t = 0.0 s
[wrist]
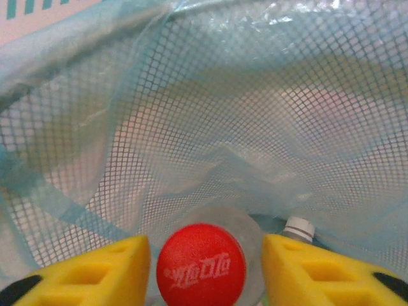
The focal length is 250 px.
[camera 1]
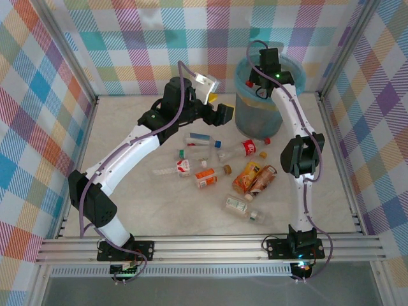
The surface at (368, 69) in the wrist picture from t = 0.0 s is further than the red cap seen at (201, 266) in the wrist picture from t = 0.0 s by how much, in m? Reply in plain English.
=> Approximately 0.026 metres.
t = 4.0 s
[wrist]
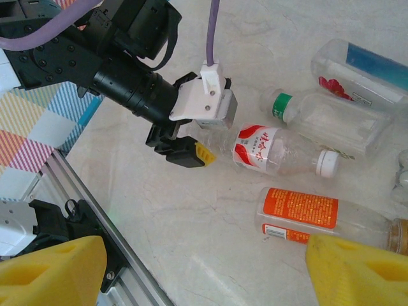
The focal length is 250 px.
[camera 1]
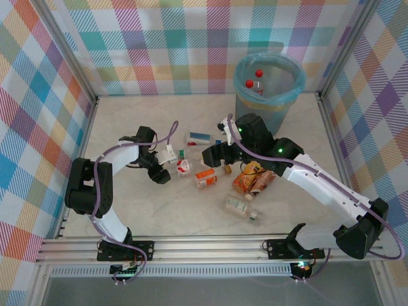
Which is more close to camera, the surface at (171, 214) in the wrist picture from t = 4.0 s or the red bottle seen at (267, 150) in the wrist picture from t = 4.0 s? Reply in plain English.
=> Closer: the red bottle seen at (267, 150) in the wrist picture from t = 4.0 s
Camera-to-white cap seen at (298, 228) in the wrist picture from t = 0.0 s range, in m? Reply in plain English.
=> 0.269 metres or so.
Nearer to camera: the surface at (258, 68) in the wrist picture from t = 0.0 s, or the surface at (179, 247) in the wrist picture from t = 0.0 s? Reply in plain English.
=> Should be the surface at (179, 247) in the wrist picture from t = 0.0 s.
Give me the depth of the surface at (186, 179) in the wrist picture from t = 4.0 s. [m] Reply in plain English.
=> 0.432 metres from the camera.
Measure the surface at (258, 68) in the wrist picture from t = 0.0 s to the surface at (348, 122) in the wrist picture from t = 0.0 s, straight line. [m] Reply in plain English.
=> Just about 0.059 metres.
